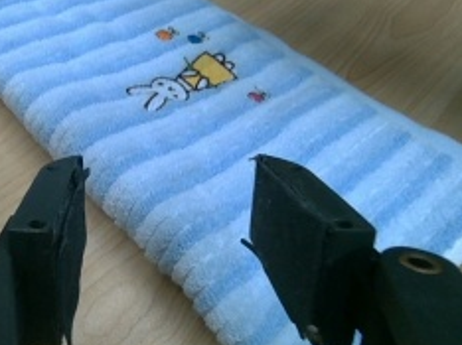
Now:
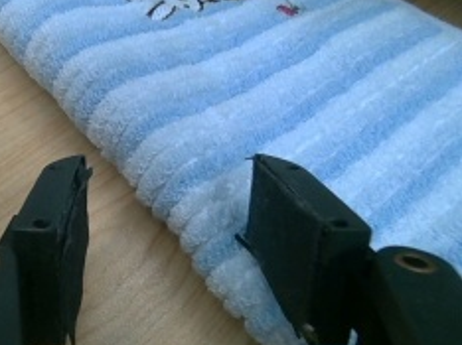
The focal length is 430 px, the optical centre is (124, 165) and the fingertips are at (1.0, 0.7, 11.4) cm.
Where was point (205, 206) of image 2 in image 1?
[197, 264]
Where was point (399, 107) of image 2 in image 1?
[343, 179]
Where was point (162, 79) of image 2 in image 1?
[159, 163]
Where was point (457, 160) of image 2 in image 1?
[387, 222]
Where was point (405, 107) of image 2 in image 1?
[348, 179]
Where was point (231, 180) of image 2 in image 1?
[220, 237]
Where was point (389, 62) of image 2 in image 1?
[335, 142]
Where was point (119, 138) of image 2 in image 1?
[129, 213]
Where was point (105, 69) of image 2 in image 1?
[115, 157]
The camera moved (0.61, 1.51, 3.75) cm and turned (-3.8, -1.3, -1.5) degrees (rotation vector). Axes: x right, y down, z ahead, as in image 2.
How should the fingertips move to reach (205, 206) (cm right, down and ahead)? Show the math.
Match in image 1: (197, 264)
Lens distortion: small
Corrected for the turn = (197, 264) rotated by (3.8, 1.3, 1.5) degrees = (204, 237)
Parallax in y = 237 - 206 = 31 px
Pixels from centre = 237 - 165 = 72 px
Depth = (focal length * move down - pixels from centre * move ahead) / parallax = (430 * 1.51 - 72 * 3.75) / 31 = (649.3 - 270) / 31 = 379.3 / 31 = 12.2 cm
Right of the camera = (x - centre x) * depth / focal length = (205 - 124) * 12.2 / 430 = 2.3 cm
Down from the camera = (y - centre y) * depth / focal length = (206 - 165) * 12.2 / 430 = 1.2 cm
Offset = (right, down, depth) - fingertips = (2.3, 1.2, 12.2) - (1.0, 0.7, 11.4) = (1.3, 0.5, 0.8) cm
Is that point where the fingertips would close? maybe
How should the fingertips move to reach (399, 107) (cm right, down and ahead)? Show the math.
Match in image 1: (343, 179)
Lens distortion: small
Corrected for the turn = (343, 179) rotated by (3.8, 1.3, 1.5) degrees = (355, 156)
Parallax in y = 156 - 107 = 49 px
Pixels from centre = 156 - 165 = -9 px
Depth = (focal length * move down - pixels from centre * move ahead) / parallax = (430 * 1.51 - (-9) * 3.75) / 49 = (649.3 - (-33.75)) / 49 = 683.05 / 49 = 13.9 cm
Right of the camera = (x - centre x) * depth / focal length = (399 - 124) * 13.9 / 430 = 8.9 cm
Down from the camera = (y - centre y) * depth / focal length = (107 - 165) * 13.9 / 430 = -1.9 cm
Offset = (right, down, depth) - fingertips = (8.9, -1.9, 13.9) - (1.0, 0.7, 11.4) = (7.9, -2.6, 2.5) cm
Is that point where the fingertips would close? no
